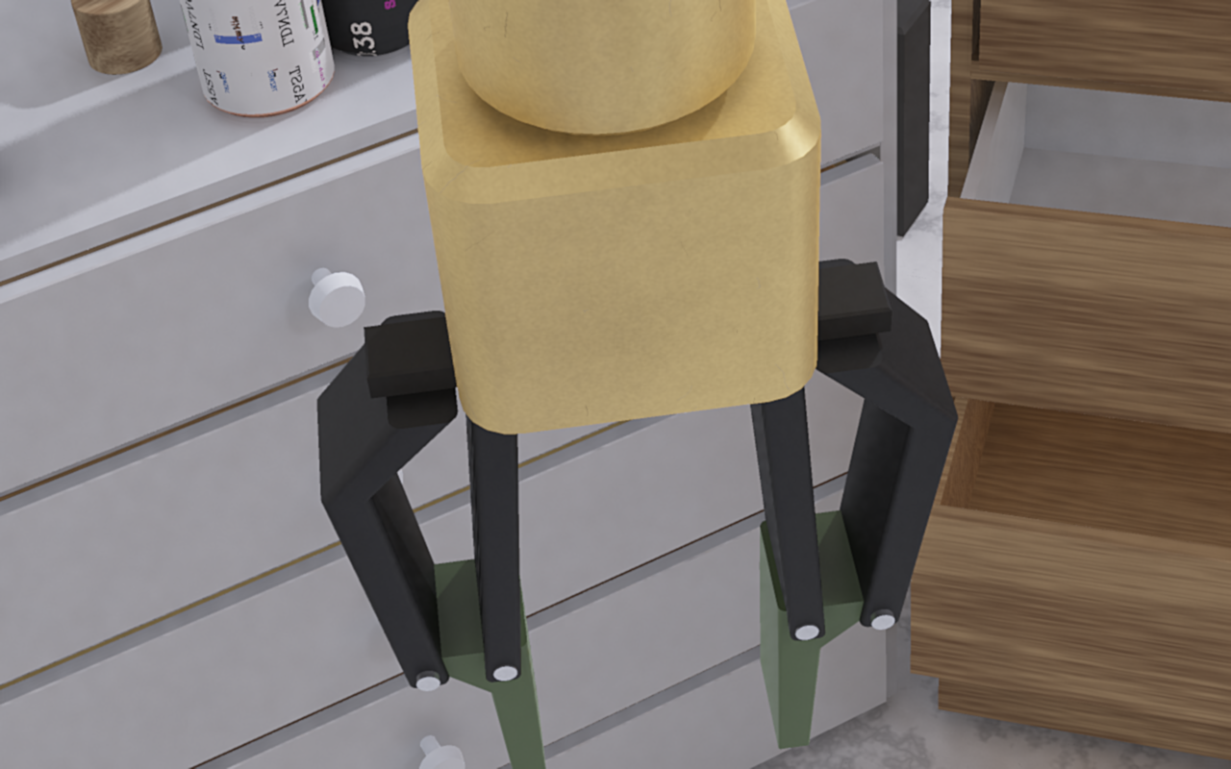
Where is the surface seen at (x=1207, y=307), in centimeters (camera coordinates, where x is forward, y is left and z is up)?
(118.1, -32.6, 4.3)

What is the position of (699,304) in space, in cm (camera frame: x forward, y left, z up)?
(33.0, -1.3, 1.2)

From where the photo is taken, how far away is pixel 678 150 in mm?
311

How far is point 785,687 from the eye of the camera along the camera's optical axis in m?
0.436

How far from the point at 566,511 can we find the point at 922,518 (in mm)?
849

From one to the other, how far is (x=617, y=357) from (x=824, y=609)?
10.3cm

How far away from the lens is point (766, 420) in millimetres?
371

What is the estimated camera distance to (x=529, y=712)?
0.431 m

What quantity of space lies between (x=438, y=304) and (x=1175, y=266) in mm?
403

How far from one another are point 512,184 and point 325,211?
739 mm

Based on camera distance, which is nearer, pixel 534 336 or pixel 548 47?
pixel 548 47

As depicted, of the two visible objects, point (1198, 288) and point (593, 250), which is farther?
point (1198, 288)

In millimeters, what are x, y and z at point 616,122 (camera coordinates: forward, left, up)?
(307, 0, 38)

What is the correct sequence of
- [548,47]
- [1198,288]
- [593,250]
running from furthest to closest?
[1198,288] > [593,250] > [548,47]

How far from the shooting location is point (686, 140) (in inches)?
12.24

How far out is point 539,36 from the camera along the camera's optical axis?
0.297 metres

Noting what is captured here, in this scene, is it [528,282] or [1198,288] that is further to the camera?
[1198,288]

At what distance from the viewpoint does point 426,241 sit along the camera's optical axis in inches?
42.39

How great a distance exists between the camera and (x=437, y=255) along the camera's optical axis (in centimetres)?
32.7

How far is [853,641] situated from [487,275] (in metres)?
1.161

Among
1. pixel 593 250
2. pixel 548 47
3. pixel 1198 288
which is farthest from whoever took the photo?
pixel 1198 288

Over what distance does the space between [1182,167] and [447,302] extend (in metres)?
1.172

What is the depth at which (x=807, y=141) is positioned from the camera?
0.314 metres
